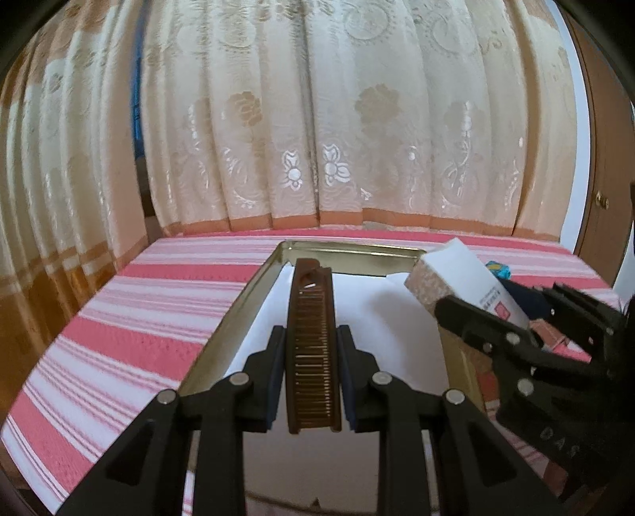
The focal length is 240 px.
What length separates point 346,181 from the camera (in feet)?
1.432

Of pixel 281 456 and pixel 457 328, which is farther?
pixel 281 456

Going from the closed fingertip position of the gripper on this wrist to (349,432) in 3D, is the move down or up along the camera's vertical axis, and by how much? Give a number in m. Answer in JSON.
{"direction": "down", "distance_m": 0.081}

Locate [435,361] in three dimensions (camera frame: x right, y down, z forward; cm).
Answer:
(11.6, 8.4, 19.4)

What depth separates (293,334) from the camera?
115 millimetres

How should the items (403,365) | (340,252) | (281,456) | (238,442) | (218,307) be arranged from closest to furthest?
(238,442) < (281,456) < (403,365) < (218,307) < (340,252)

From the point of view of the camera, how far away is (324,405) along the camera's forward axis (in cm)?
9.3

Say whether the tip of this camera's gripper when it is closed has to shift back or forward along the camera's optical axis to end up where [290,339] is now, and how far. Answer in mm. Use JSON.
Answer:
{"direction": "back", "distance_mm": 18}

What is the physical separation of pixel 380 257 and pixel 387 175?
0.222 metres

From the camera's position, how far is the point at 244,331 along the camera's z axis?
0.228m

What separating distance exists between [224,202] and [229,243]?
3.91 inches

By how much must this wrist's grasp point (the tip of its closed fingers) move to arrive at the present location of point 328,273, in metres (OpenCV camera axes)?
(0.011, -0.034, 0.012)

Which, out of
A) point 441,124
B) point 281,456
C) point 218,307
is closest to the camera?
point 281,456

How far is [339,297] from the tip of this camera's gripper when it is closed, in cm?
16.1

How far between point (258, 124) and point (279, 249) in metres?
0.268

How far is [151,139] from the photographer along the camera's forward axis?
0.389 meters

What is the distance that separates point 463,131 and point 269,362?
0.536m

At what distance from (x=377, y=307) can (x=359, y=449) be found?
0.165 meters

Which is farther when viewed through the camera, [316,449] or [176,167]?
[176,167]

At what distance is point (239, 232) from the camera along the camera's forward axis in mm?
504

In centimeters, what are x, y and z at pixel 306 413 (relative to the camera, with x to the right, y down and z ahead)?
(-0.2, 6.0, 9.1)

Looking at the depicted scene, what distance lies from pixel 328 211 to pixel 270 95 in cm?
25.6

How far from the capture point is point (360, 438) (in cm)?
14.1

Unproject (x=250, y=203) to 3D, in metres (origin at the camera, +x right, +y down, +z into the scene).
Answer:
(-0.126, -0.142, 0.479)

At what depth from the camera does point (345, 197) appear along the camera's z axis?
0.456 metres

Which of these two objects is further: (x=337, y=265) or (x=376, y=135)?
(x=376, y=135)

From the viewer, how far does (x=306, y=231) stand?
488 millimetres
